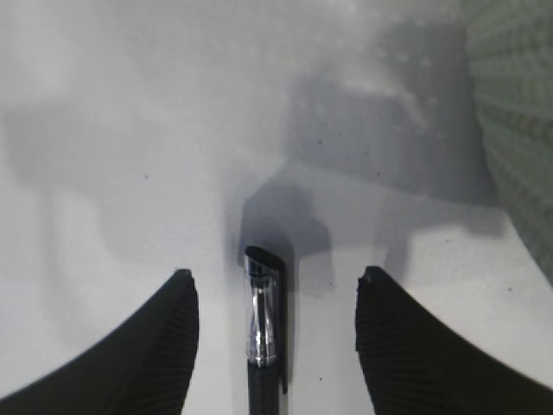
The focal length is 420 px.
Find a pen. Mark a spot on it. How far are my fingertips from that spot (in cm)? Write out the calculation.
Where the fingertips would meet: at (274, 280), depth ~ 12.1 cm
Pen: at (263, 267), depth ~ 13.0 cm
Forward = object depth - fingertip depth = 13.0 - 12.1 = 0.9 cm
Right of the fingertips ~ -0.3 cm
Down from the fingertips ~ -0.2 cm
Total distance = sqrt(forward**2 + right**2 + down**2) = sqrt(0.9**2 + (-0.3)**2 + (-0.2)**2) = 1.0 cm
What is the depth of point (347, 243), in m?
0.132
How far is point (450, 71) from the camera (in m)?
0.117
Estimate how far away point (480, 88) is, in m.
0.116
